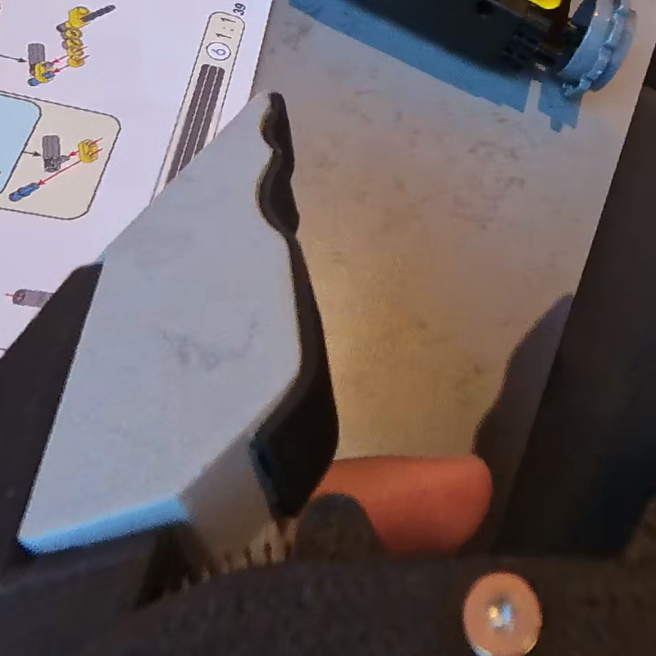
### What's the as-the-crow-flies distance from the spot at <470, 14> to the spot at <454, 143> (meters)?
Roughly 0.039 m.

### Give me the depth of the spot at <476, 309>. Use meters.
Roughly 0.175 m.

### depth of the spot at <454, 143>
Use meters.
The camera is 0.190 m from the spot at <454, 143>.

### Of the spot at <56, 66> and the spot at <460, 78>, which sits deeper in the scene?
The spot at <460, 78> is further.

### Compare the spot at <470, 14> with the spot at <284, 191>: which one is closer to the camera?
It's the spot at <284, 191>.

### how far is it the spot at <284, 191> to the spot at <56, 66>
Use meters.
I'd say 0.093 m.

